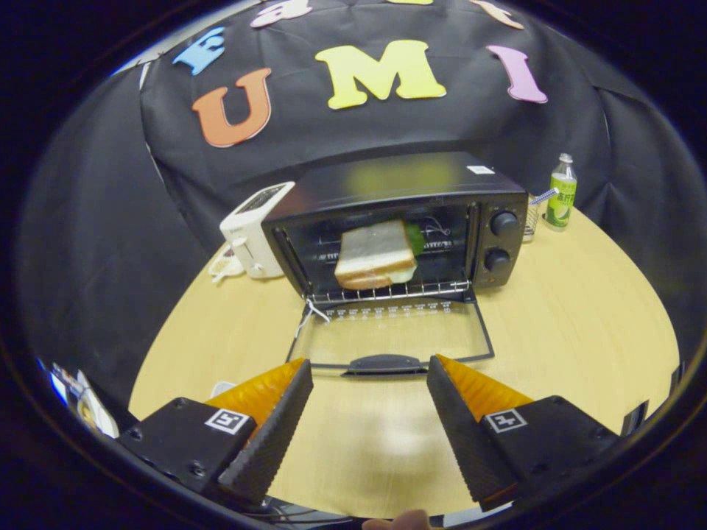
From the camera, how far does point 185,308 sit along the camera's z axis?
474 mm

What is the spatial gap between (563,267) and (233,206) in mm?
907

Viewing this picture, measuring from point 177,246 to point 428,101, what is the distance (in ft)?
3.298

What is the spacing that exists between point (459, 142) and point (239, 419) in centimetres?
75.6

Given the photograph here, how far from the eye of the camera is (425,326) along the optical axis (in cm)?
31.0

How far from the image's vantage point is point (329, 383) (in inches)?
10.65

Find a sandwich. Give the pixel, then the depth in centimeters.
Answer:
(374, 255), 29.2 centimeters

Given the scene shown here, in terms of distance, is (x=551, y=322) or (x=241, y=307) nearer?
(x=551, y=322)

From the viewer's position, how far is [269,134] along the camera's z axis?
22.96 inches

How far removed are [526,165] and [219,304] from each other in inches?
37.74

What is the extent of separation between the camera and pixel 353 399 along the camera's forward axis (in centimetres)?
24.5

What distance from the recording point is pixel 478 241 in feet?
0.877

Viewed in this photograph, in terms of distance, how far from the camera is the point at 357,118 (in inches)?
21.70

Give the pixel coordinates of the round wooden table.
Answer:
(578, 324)

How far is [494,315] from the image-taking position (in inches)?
11.50

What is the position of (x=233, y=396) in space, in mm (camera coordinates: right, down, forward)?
(-59, 71, 89)

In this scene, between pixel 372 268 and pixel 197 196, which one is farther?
pixel 197 196

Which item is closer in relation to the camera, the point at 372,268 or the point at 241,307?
the point at 372,268

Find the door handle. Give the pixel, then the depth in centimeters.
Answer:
(384,363), 26.6 centimeters

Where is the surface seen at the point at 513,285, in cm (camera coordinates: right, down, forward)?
(25.3, 3.6, 32.1)
